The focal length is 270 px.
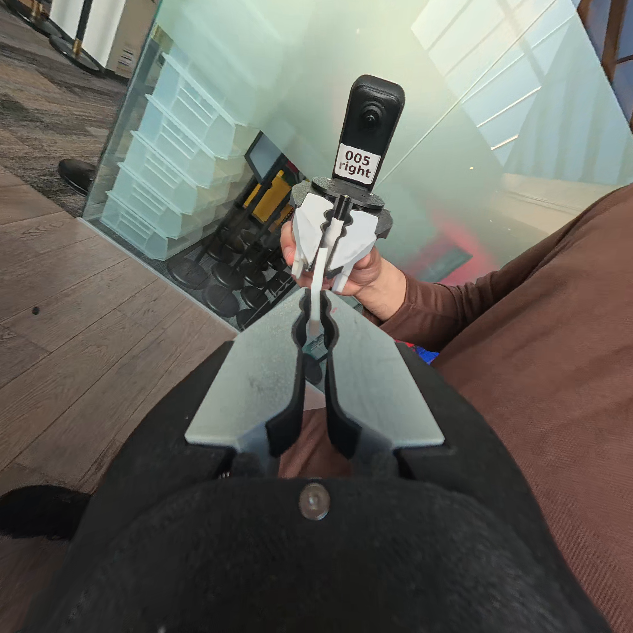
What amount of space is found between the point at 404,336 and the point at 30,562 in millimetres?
1007

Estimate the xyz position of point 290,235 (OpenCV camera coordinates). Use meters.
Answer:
(-0.023, -0.073, 0.238)

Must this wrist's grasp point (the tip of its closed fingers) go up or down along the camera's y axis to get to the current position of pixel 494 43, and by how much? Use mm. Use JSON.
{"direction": "up", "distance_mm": 878}

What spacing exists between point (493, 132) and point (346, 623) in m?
1.359

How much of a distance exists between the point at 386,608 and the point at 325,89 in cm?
131.8

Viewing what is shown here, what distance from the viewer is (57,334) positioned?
3.104ft

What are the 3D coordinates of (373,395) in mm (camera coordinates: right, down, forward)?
(16, 22, 75)

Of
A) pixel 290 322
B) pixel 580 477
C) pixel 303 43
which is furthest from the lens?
pixel 303 43

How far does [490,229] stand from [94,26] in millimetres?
3599

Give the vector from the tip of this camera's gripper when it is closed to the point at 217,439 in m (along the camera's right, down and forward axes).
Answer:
(-0.024, 0.045, -0.088)

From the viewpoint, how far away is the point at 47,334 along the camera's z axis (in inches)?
36.41

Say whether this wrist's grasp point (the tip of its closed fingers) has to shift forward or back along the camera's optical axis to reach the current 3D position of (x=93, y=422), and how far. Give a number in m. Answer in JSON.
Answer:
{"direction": "forward", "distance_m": 0.713}

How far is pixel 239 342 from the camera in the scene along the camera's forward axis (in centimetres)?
9.5

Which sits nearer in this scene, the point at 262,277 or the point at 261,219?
the point at 262,277

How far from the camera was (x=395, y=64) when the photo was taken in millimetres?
929

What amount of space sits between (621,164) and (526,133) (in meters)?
0.386

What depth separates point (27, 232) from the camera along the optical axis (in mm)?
1088

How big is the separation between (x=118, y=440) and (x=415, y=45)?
1.657m

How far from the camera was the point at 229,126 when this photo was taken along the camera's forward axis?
1.134 metres

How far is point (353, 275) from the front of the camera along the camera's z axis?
0.963 ft

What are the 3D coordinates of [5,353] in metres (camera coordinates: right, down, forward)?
(-0.959, 0.114, 0.819)

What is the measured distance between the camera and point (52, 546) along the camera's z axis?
66.6cm

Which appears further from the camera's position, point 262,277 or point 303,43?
point 262,277

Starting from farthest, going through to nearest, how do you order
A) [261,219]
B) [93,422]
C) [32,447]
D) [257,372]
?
[261,219] > [93,422] > [32,447] > [257,372]

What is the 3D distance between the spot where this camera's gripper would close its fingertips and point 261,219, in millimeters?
2805

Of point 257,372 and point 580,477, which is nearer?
point 257,372

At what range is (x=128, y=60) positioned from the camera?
2657 mm
